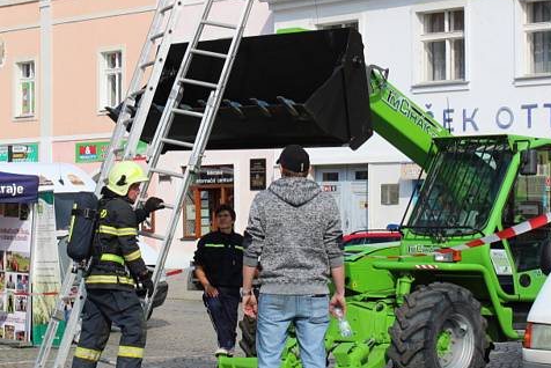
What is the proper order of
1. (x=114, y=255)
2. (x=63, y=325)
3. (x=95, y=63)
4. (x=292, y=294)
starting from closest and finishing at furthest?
(x=292, y=294) < (x=114, y=255) < (x=63, y=325) < (x=95, y=63)

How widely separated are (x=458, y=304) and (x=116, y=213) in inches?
119

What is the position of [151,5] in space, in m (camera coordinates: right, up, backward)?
(-3.01, 4.33, -36.22)

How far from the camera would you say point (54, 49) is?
39.2 meters

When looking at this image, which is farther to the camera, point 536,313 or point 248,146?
point 248,146

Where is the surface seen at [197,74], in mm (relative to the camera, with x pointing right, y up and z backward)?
(-737, 1033, -14157)

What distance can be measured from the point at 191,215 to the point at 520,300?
22.4 m

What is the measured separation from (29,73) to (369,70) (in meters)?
27.9

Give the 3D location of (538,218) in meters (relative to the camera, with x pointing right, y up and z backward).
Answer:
(2.46, -0.32, -14.19)

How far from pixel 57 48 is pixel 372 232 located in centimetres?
1739

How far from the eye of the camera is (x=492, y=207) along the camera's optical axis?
45.7 feet

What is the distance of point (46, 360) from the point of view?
576 inches

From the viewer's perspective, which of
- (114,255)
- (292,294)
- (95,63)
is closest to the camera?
(292,294)

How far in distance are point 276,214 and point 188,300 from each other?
19.9m

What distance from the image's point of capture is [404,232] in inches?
558

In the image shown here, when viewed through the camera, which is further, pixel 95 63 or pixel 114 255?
pixel 95 63

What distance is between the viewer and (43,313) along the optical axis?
18.4 meters

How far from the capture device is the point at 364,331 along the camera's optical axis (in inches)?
518

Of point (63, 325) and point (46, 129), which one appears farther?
point (46, 129)

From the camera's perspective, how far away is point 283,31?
44.9 ft

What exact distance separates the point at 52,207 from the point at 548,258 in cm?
857

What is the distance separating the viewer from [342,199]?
106 ft

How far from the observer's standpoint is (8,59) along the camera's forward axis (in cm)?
4069
